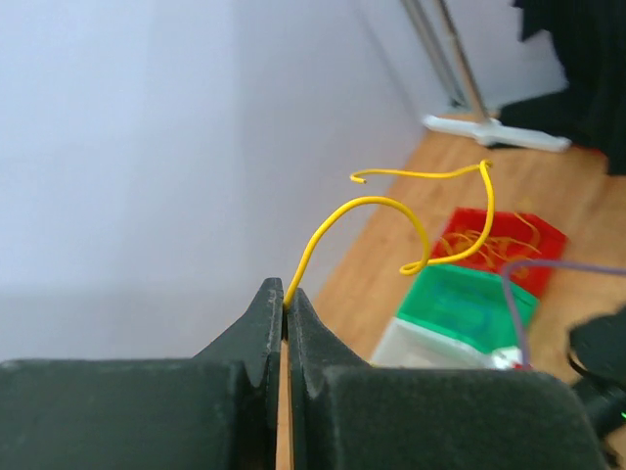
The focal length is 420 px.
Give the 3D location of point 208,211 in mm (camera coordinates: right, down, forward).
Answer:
(-197, -43, 786)

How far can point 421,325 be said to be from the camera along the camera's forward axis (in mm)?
695

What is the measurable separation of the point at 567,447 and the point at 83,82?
2.418ft

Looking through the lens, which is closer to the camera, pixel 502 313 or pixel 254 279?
pixel 502 313

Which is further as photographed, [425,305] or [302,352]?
[425,305]

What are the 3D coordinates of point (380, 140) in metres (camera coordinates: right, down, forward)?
(0.161, -0.226, 1.027)

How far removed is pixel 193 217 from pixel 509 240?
0.568 metres

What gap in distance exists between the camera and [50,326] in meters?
0.650

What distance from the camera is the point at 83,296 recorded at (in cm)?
67.3

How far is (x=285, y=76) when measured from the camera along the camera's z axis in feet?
2.734

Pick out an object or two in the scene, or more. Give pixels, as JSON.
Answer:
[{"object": "yellow cable", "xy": [396, 205]}]

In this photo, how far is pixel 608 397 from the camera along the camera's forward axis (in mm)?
413

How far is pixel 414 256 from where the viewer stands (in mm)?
900

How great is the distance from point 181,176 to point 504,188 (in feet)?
2.063

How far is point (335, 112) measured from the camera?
92.6 centimetres

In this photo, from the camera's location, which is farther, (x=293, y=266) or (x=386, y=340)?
(x=293, y=266)

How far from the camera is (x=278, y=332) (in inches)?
4.05

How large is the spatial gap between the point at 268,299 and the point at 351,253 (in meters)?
0.890
